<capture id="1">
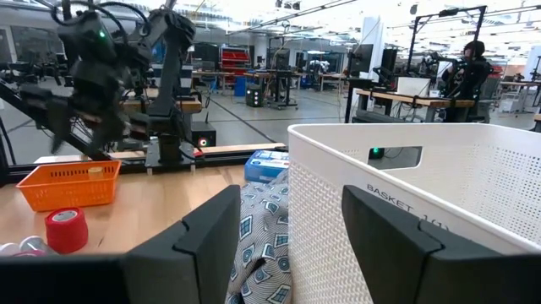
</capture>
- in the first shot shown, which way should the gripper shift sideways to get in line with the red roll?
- left
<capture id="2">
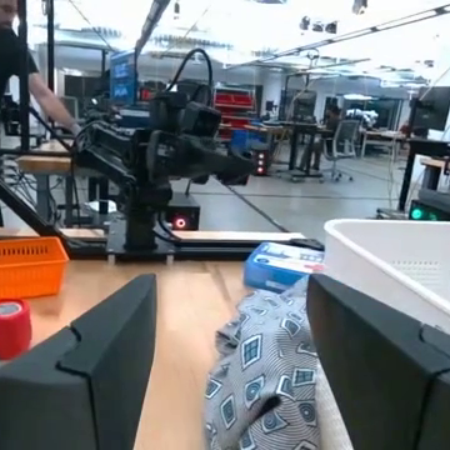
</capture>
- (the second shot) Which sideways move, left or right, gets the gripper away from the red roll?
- right
